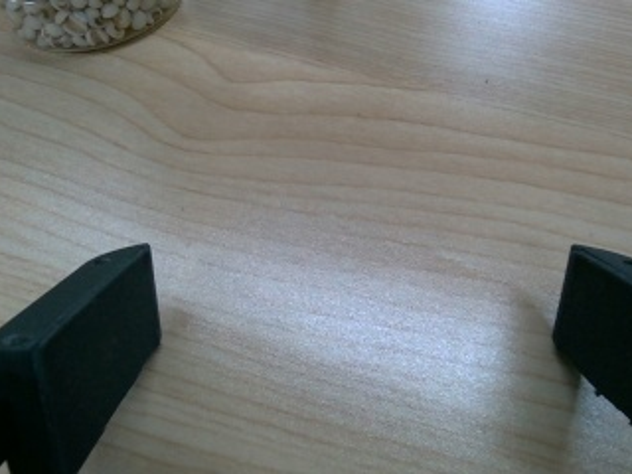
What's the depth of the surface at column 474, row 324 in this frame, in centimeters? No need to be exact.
It's about 10 cm away.
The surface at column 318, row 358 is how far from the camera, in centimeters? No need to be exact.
10 cm or so.
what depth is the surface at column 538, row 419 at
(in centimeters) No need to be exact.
The camera is 9 cm from the surface at column 538, row 419.
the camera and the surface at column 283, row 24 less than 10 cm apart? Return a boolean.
false
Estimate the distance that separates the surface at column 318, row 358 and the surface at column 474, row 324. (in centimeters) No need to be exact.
Somewhere around 4 cm.
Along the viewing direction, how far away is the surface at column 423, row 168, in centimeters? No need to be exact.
The surface at column 423, row 168 sits about 12 cm away.
